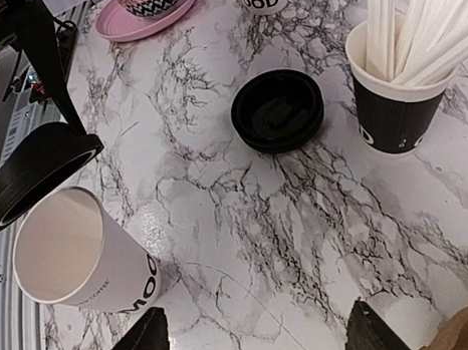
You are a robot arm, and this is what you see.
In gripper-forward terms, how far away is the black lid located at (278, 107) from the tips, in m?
Roughly 0.270 m.
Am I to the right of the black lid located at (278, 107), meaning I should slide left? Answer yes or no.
No.
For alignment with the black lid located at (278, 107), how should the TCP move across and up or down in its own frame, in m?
0.025 m to the right, then 0.026 m down.
